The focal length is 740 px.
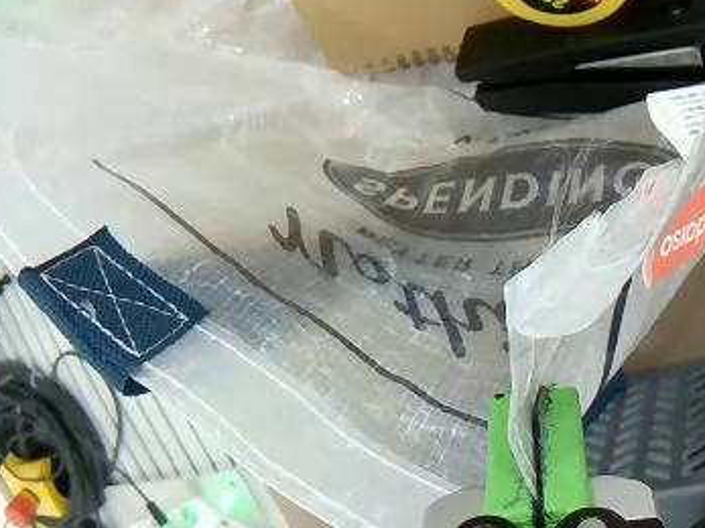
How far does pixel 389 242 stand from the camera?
0.262m

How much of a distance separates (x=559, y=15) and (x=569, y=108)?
52mm

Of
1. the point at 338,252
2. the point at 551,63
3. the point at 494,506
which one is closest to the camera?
the point at 494,506

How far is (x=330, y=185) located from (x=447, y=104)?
104 mm

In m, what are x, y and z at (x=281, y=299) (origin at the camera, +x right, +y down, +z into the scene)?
(-0.021, 0.010, 0.217)

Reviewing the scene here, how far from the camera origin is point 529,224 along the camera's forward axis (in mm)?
261

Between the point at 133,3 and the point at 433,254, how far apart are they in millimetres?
171

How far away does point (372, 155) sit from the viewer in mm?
314

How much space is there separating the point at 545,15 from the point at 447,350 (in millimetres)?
163

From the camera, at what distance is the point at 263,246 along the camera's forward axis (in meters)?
0.235

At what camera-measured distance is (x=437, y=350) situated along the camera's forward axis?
0.717 feet

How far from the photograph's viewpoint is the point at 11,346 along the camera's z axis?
2.786 ft

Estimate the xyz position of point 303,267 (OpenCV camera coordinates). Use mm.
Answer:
(-16, 1, 234)

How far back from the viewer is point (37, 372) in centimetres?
83.8

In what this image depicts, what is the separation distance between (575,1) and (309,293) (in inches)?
6.67

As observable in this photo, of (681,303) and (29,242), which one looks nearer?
(29,242)

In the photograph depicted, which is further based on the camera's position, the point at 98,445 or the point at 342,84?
the point at 98,445

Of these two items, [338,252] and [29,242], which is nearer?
[29,242]

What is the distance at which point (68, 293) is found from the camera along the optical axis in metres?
0.181

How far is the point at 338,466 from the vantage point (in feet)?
0.586

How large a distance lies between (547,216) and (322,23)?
155 mm

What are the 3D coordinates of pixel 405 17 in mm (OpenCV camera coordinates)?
(23, -116, 335)

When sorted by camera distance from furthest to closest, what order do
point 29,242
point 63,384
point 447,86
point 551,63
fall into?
point 63,384 → point 447,86 → point 551,63 → point 29,242
